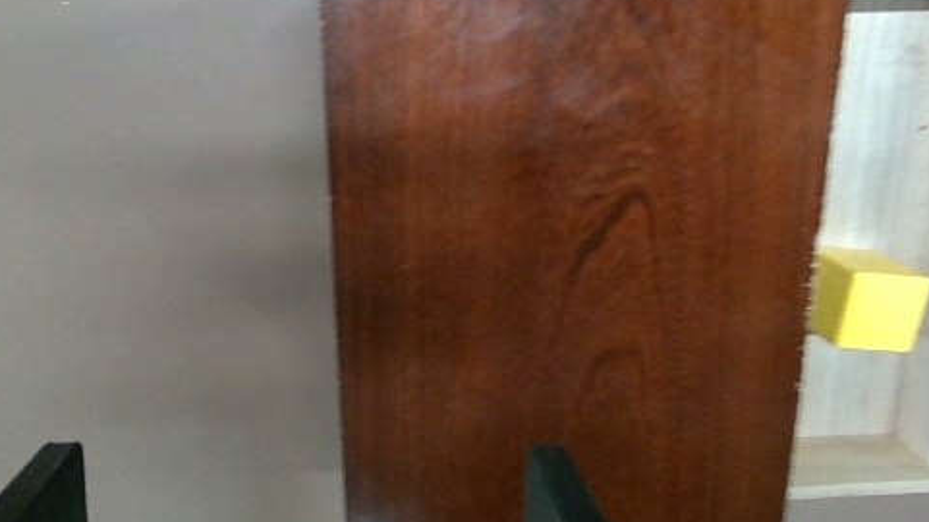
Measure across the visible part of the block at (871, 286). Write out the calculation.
True size ≈ 6.3 cm
Edge pixels: (866, 351), (875, 252)
Size in the image = √((875 - 866)² + (351 - 252)²) = 99 px
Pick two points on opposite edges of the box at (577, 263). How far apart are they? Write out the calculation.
True size ≈ 24.9 cm
Edge pixels: (335, 271), (810, 256)
Size in the image = √((810 - 335)² + (271 - 256)²) = 475 px
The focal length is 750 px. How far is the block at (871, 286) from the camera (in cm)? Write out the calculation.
Depth = focal length · true size / size in the image = 750 · 6.3 / 99 = 47.7 cm
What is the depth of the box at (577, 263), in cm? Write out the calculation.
Depth = focal length · true size / size in the image = 750 · 24.9 / 475 = 39.3 cm
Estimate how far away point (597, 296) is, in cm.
39.5
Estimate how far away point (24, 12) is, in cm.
56.1
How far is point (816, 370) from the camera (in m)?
0.509
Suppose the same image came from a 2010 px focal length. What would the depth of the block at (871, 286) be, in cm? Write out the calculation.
Depth = focal length · true size / size in the image = 2010 · 6.3 / 99 = 127.9 cm
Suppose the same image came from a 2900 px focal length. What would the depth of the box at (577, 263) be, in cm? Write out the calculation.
Depth = focal length · true size / size in the image = 2900 · 24.9 / 475 = 152.0 cm
